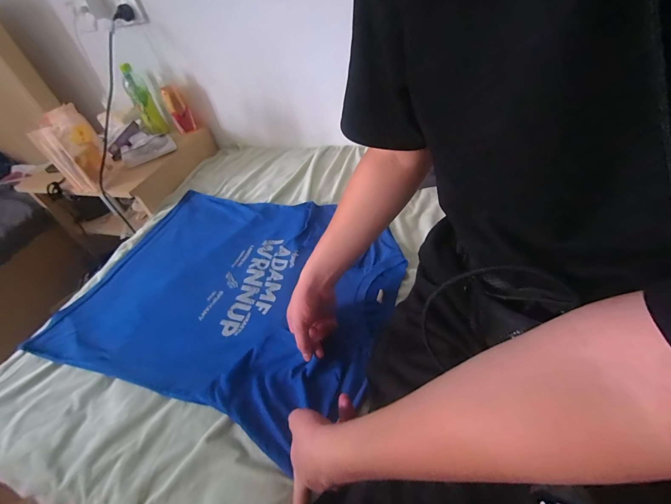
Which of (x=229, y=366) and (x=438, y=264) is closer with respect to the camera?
(x=438, y=264)

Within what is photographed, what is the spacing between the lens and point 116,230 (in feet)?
3.605

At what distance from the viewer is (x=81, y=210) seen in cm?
114.5

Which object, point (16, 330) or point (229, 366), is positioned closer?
point (229, 366)

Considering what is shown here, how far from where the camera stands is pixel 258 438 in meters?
0.431

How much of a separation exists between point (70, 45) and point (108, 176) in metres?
0.965

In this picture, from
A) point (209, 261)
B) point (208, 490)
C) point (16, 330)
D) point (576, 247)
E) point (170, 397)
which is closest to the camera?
point (576, 247)

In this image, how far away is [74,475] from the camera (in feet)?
1.372

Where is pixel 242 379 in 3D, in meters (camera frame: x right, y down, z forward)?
(-0.154, 0.210, 0.486)

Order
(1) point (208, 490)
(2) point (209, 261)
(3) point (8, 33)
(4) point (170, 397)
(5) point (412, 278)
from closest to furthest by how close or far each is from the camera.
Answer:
(1) point (208, 490), (4) point (170, 397), (5) point (412, 278), (2) point (209, 261), (3) point (8, 33)

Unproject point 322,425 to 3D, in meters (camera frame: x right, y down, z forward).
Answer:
(-0.014, 0.182, 0.310)

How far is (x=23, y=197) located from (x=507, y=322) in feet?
4.919

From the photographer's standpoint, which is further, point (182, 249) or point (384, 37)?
point (182, 249)

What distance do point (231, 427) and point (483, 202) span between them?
47.1 centimetres

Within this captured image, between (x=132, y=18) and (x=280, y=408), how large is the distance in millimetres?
1214

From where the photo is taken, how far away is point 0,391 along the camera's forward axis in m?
0.526

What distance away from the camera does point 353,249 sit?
0.471m

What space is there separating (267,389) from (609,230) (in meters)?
0.476

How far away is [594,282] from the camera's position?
0.217m

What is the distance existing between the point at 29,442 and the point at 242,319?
13.85 inches

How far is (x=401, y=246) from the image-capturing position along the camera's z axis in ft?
2.188

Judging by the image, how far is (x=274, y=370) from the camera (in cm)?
49.6

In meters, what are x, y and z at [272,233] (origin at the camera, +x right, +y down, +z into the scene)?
(-0.162, -0.049, 0.757)
